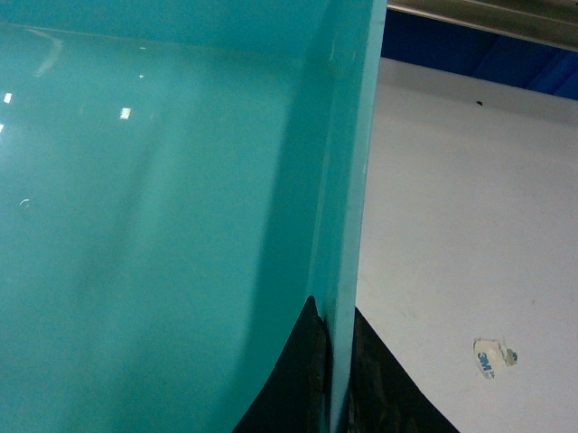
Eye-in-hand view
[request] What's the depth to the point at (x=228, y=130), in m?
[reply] 0.196 m
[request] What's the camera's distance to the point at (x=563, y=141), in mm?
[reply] 336 mm
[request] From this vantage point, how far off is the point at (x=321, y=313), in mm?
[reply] 95 mm
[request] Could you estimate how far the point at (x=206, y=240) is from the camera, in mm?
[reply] 181 mm
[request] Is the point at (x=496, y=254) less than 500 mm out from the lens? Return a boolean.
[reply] true
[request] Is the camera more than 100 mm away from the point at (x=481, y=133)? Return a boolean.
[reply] true
